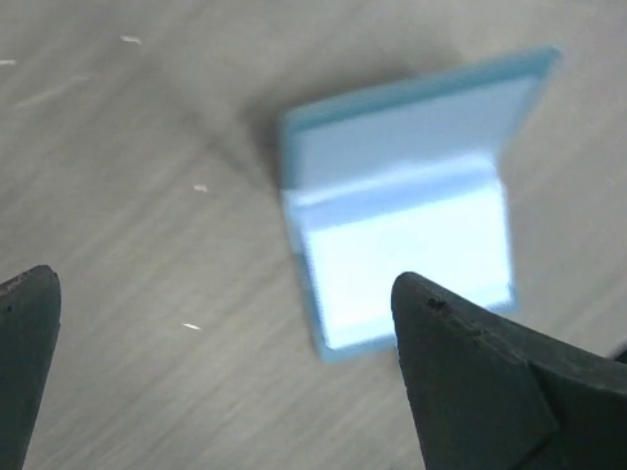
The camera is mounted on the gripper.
The camera depth at the spot at <609, 33> is 27.6 cm.
From the camera's viewpoint, the farther of the spot at <423, 306> and the spot at <292, 436> is the spot at <292, 436>.
From the spot at <423, 306> to the spot at <609, 33> it is 21.5 cm.
Relative to the camera, the spot at <493, 18> sits at a depth of 26.2 cm.
A straight line from the spot at <305, 22> to the spot at <331, 373> would be 17.2 cm long.
Measured in 3D, the distance from the spot at <493, 18> to the spot at <292, 436> is 22.7 cm.
Looking at the spot at <305, 22> and the spot at <331, 373>, the camera sits closer to the spot at <305, 22>.
